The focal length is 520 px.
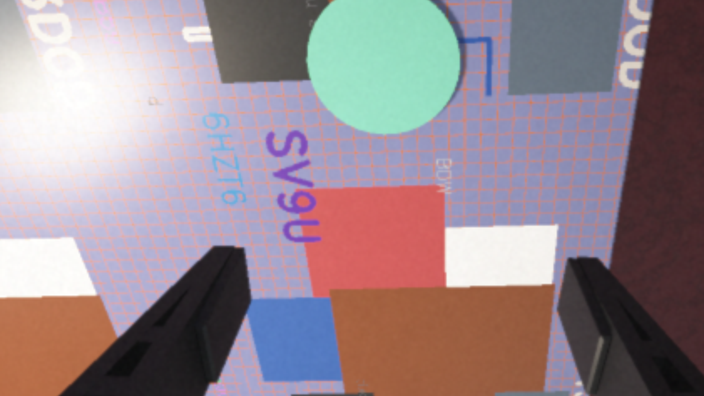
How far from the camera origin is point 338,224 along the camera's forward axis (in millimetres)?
369

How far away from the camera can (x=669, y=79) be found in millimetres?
1095

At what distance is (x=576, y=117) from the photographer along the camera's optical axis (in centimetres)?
30.7

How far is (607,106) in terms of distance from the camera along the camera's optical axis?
30.0 cm

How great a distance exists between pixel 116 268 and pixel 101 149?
99mm

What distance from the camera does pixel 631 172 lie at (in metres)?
1.225

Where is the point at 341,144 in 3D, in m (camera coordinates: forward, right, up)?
(0.337, -0.006, 0.035)

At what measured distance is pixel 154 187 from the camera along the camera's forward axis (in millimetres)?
371

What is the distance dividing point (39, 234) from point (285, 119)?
0.208m

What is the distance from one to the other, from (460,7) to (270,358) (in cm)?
31.6

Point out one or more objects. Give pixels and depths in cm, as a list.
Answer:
- coaster (383, 59): 30.0 cm

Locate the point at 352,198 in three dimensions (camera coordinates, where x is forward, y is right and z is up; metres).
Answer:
(0.357, 0.001, 0.001)

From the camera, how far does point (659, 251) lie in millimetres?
1332

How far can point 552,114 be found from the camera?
307mm
